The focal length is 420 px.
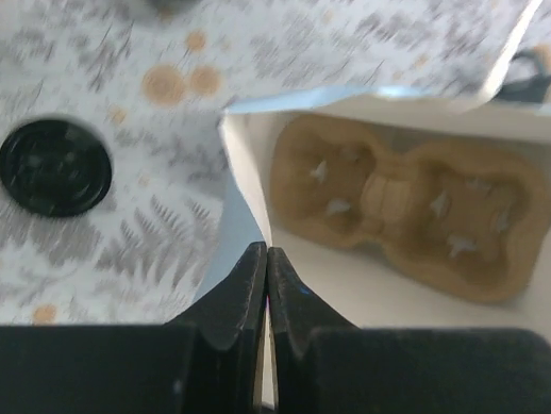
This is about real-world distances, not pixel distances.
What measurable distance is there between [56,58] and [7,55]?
3.9 centimetres

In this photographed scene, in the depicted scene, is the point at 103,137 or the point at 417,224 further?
the point at 103,137

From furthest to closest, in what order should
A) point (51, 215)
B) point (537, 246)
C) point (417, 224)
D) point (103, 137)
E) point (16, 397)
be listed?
point (103, 137) > point (51, 215) > point (417, 224) > point (537, 246) > point (16, 397)

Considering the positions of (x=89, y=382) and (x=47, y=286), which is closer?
(x=89, y=382)

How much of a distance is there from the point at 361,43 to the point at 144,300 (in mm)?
367

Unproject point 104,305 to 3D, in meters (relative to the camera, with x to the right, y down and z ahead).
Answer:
(-0.172, 0.100, 0.418)

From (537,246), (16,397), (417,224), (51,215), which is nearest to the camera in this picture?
(16,397)

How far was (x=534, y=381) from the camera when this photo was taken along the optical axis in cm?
3.1

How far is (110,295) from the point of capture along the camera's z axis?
418 mm

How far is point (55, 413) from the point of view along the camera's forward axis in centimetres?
2.9

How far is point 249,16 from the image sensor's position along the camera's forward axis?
42.3 cm

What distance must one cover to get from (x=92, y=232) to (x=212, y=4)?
0.832 feet

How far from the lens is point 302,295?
95 millimetres

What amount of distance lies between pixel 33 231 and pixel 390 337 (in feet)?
1.40

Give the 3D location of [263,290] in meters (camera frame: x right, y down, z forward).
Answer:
(-0.003, 0.020, 0.102)

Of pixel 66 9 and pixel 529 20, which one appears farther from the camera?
pixel 529 20

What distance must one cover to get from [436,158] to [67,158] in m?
0.30

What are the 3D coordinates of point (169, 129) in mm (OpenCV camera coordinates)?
(-105, -77, 414)

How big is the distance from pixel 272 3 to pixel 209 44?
81mm

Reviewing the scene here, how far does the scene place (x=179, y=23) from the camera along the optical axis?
40.2 cm

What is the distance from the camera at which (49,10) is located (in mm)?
364

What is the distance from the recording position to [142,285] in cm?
42.7

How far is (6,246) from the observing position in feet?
1.25
